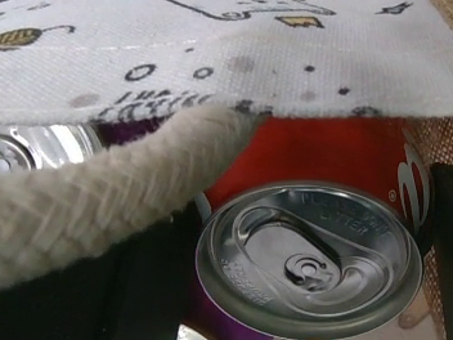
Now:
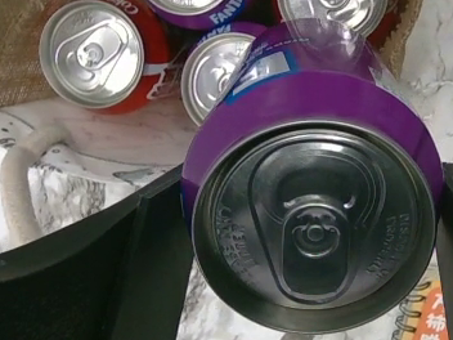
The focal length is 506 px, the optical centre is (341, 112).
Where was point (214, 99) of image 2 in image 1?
out of view
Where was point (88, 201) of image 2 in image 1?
out of view
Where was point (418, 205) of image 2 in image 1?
moved
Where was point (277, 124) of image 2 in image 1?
moved
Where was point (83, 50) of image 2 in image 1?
out of view
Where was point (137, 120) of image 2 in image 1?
out of view
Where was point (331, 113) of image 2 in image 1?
moved
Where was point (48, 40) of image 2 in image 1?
out of view
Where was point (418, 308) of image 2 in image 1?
out of view
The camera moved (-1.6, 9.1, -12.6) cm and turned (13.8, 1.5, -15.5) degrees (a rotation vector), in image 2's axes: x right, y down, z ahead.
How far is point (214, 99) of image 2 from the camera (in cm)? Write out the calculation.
In image 1: out of view, so can't triangulate
Depth ≈ 25.2 cm
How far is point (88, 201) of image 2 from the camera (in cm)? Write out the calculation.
In image 1: out of view, so can't triangulate
Depth ≈ 38.2 cm
